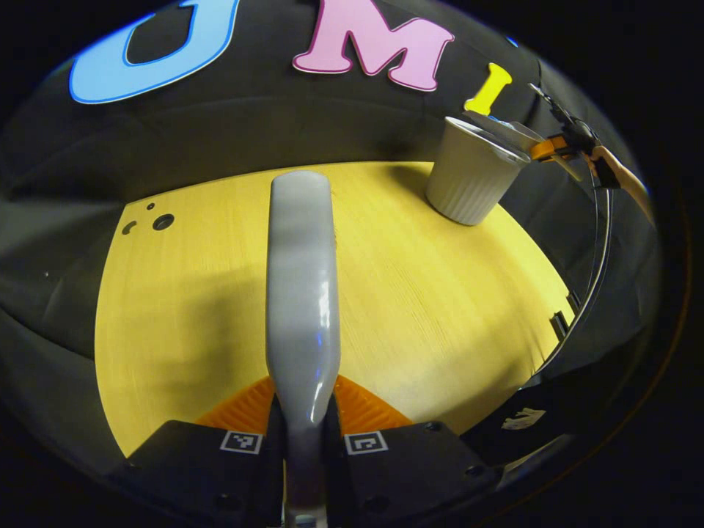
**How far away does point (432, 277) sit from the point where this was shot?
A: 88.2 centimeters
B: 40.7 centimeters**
B

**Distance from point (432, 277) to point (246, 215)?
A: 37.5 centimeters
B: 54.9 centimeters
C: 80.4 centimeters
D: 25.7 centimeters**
A

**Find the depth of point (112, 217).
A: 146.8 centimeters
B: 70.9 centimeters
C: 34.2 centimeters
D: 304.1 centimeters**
C

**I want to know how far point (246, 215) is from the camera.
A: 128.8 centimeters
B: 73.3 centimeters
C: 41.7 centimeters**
C

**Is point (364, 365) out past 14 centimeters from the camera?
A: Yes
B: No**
A

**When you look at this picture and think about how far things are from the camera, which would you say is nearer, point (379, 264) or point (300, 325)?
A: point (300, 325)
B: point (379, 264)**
A

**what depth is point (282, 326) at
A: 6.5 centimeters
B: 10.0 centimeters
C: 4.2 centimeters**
B

